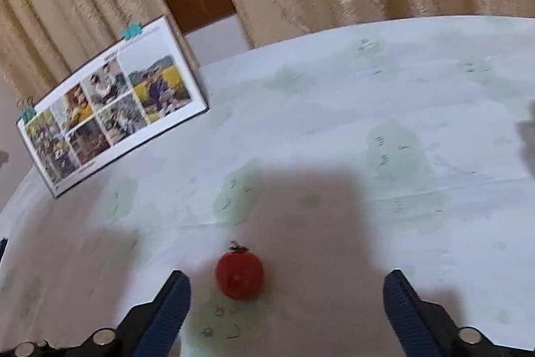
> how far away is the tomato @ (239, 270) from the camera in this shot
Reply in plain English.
Looking through the camera, the tomato @ (239, 270) is about 16.3 cm away.
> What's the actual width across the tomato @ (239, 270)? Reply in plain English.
The breadth of the tomato @ (239, 270) is about 3.0 cm.
